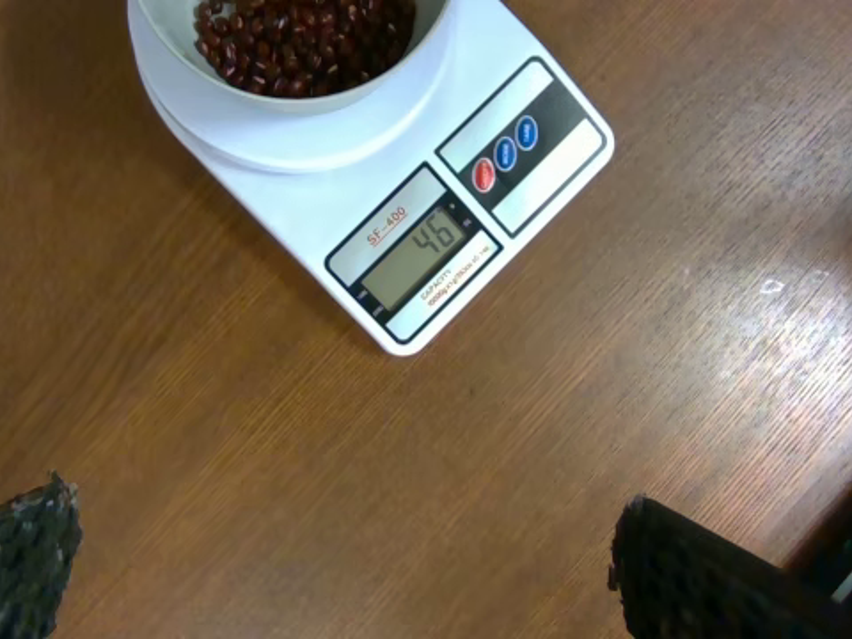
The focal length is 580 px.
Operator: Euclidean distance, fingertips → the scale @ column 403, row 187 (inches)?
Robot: 7.8 in, roughly.
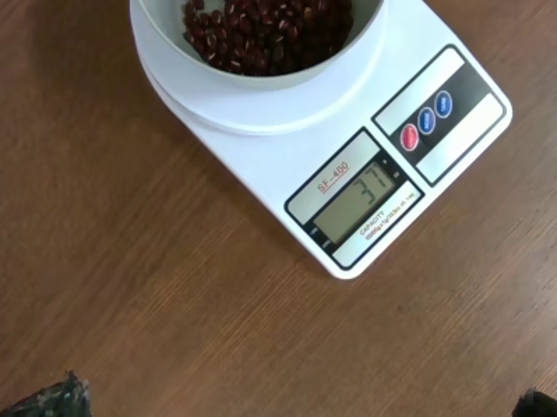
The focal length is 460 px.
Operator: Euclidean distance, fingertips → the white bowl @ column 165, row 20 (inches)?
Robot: 8.1 in, roughly.
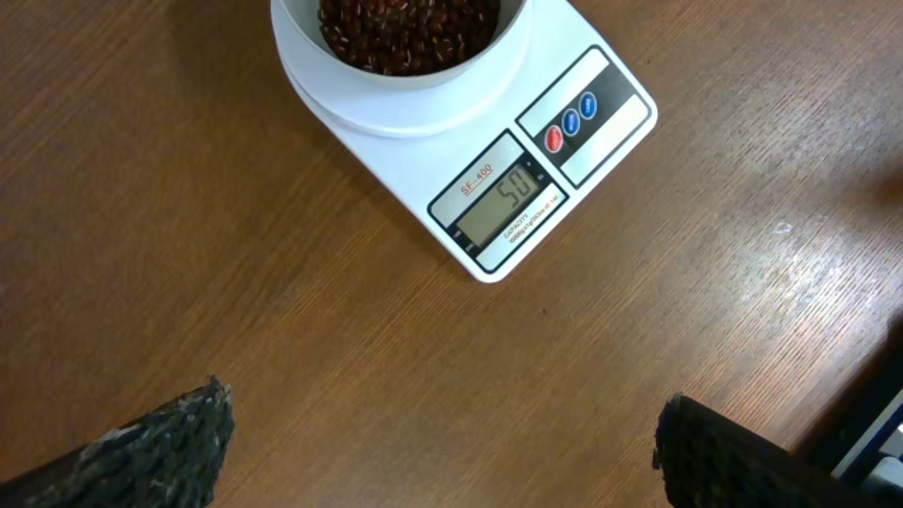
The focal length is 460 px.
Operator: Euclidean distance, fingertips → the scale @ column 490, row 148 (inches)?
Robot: 7.9 in, roughly.
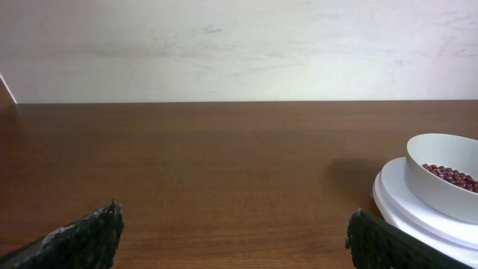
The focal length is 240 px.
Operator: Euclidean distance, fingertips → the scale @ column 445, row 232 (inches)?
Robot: 10.6 in, roughly.
